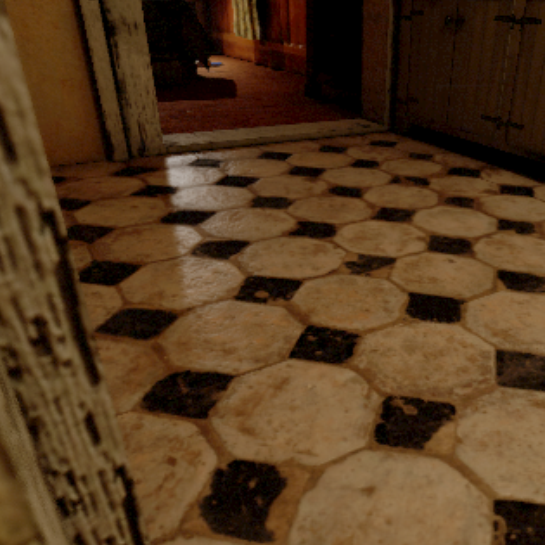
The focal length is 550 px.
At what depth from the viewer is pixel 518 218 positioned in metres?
1.68

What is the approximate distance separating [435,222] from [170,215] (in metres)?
0.80

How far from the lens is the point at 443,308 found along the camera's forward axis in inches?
46.4

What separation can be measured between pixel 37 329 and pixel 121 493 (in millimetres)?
159

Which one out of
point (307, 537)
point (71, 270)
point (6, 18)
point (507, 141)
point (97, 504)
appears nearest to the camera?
point (6, 18)

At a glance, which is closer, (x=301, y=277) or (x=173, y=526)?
(x=173, y=526)

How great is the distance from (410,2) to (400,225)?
1397mm

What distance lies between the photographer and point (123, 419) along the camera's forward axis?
0.92 m

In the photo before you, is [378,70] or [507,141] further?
[378,70]

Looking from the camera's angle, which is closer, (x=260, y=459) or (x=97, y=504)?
(x=97, y=504)

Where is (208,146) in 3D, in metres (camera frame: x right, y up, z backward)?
(-0.24, 0.52, -2.54)

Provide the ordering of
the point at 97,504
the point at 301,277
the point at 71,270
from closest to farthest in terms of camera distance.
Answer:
the point at 71,270 < the point at 97,504 < the point at 301,277

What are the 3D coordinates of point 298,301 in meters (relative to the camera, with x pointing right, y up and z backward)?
(0.07, -0.07, -1.25)

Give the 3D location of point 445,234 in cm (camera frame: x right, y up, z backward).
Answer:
(51, 11, -158)

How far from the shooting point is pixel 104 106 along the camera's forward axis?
7.51 ft

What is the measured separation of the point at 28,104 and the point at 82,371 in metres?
0.17

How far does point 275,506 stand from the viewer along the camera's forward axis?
0.72 metres

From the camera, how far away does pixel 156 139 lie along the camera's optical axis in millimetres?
2444

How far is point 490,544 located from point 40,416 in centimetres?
54

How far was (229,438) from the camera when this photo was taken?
0.85 m

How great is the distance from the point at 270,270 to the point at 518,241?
28.3 inches

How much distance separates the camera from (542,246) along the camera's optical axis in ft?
4.83

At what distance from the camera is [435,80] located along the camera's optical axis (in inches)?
97.8
